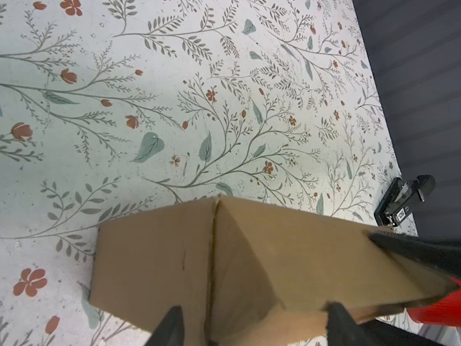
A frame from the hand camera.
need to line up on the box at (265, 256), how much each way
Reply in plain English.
Adjust 0.4 centimeters right and 1.8 centimeters up.

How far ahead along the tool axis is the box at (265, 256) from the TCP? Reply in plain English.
The box at (265, 256): 0.8 centimeters.

